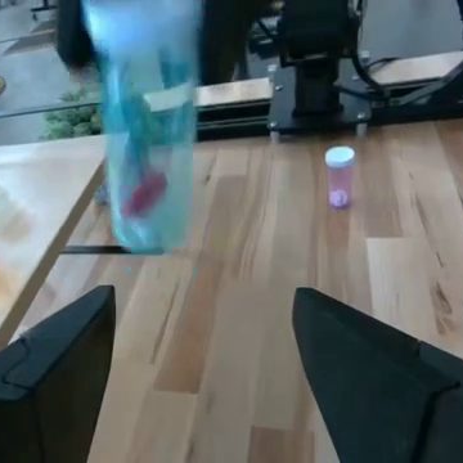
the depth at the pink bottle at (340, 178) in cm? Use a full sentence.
The z-distance from the camera to the pink bottle at (340, 178) is 41.6cm.
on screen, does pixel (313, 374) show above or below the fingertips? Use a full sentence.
In the photo, pixel (313, 374) is below the fingertips.
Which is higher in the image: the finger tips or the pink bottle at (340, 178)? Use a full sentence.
The pink bottle at (340, 178) is higher in the image.
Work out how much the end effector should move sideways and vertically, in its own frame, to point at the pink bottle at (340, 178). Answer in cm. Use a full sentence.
The alignment correction needed for the pink bottle at (340, 178) in gripper coordinates is 15.4cm to the right and 3.3cm down.
